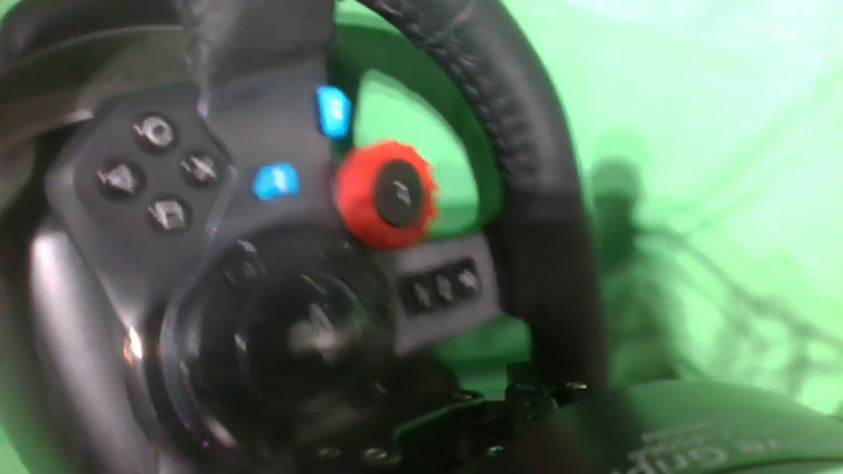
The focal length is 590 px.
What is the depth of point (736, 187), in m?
0.314
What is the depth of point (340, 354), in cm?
17.1
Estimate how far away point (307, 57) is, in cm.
17.2
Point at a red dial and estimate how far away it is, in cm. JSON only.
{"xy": [385, 188], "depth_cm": 18.4}
